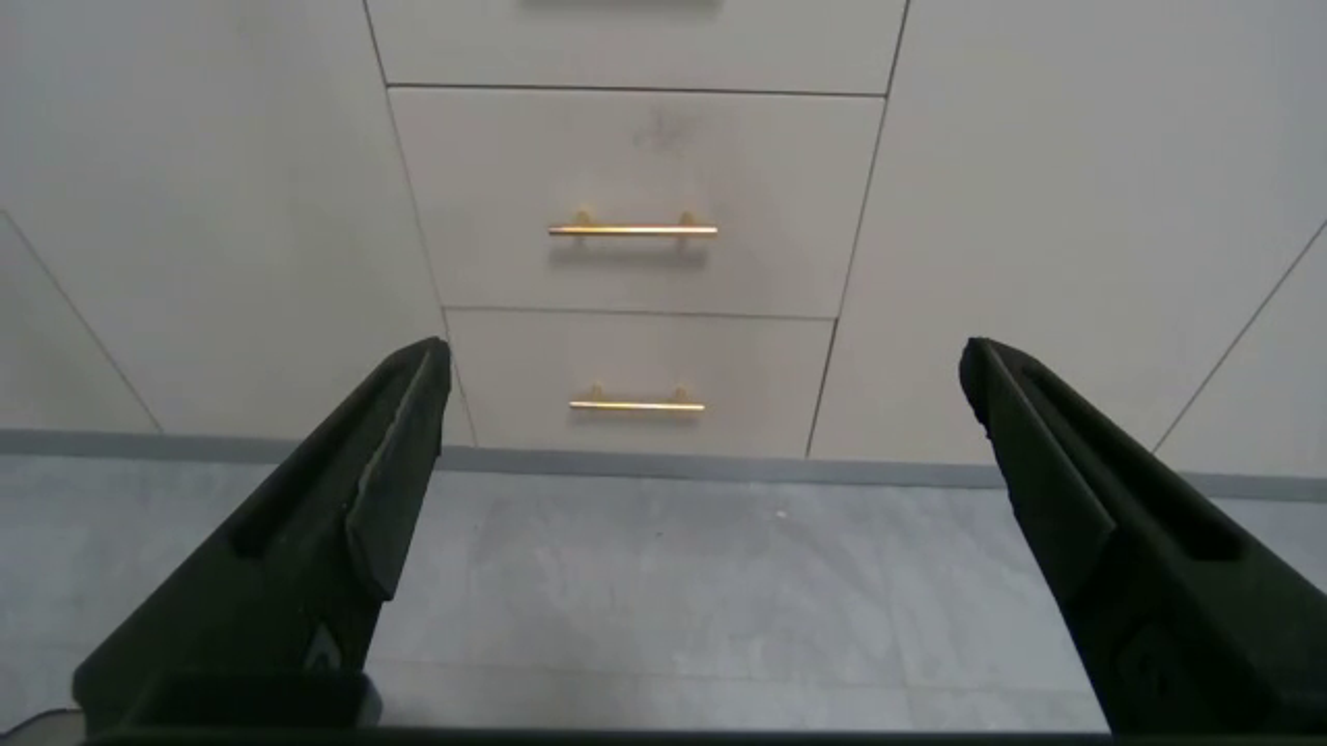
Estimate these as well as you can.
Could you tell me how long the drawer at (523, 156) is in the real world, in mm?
396 mm
